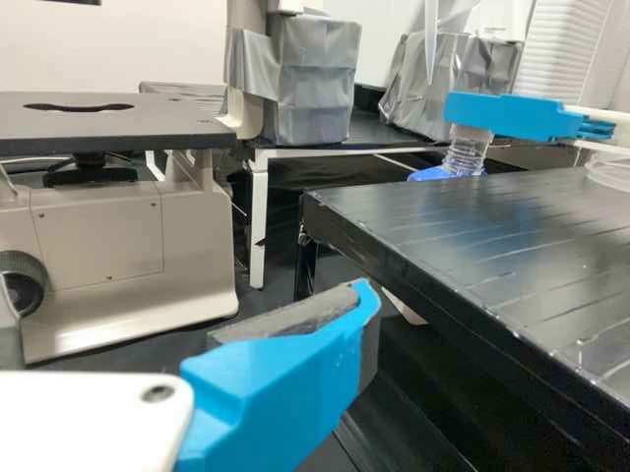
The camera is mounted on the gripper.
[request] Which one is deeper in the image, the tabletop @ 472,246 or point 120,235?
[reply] Point 120,235
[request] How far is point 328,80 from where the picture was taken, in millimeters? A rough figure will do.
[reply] 405 millimetres
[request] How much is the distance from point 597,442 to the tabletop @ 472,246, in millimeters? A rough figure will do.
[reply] 116 millimetres
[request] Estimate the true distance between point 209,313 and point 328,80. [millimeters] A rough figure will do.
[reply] 247 millimetres
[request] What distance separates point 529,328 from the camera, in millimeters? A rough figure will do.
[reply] 172 millimetres
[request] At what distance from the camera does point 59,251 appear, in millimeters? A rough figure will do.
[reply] 333 millimetres
